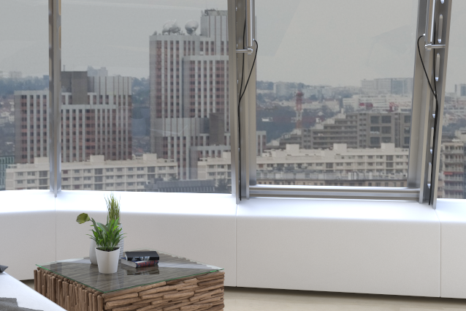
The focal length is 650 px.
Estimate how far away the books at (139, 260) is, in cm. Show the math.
Edges: (123, 259), (159, 257)
Real span ≈ 24.6 cm
Span in pixels = √((159 − 123)² + (259 − 257)²) = 36 px
Depth = focal length × real span / span in pixels = 650 × 24.6 / 36 = 444.2 cm
